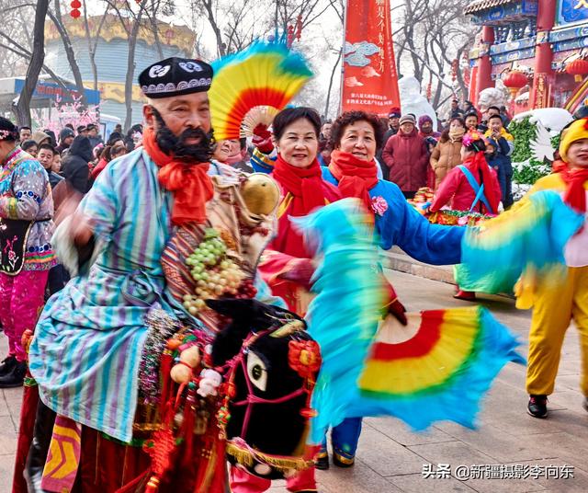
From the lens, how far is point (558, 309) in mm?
4664

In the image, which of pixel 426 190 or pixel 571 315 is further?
pixel 426 190

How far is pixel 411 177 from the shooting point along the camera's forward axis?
11.8 m

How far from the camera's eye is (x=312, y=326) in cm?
229

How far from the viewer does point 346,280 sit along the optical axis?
2201 millimetres

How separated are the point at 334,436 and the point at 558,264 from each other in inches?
67.8

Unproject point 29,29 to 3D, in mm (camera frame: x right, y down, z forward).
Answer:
(-18256, -14954, 52906)

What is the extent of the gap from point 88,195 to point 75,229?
0.43ft

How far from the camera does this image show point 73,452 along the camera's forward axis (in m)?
2.55

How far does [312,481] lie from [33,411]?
1.13m

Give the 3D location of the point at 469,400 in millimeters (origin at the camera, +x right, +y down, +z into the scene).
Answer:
(583, 513, 2551)

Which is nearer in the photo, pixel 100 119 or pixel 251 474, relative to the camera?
pixel 251 474

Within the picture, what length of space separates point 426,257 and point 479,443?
1.36 metres

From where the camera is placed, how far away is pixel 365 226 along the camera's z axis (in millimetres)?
2291

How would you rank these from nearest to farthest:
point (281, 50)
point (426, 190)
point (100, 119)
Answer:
point (281, 50) → point (426, 190) → point (100, 119)

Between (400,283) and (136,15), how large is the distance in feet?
59.9

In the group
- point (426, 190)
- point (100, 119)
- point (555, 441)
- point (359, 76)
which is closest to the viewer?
point (555, 441)

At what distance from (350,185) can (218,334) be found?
1.87 meters

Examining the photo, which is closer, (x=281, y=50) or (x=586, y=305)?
(x=281, y=50)

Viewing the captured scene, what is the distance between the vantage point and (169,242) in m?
2.45

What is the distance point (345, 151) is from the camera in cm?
404

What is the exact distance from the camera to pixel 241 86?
122 inches

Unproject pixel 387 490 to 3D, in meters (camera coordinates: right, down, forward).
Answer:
(0.44, 1.16, 3.65)
